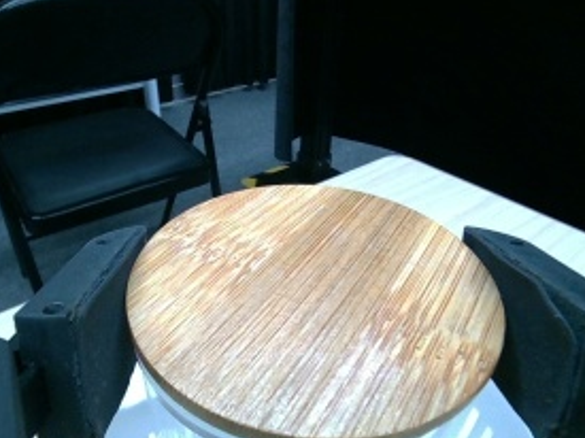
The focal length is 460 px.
Question: Order point [277, 166] and the black folding chair at [90, 147] by distance to the camera: which is closest?
Answer: The black folding chair at [90, 147].

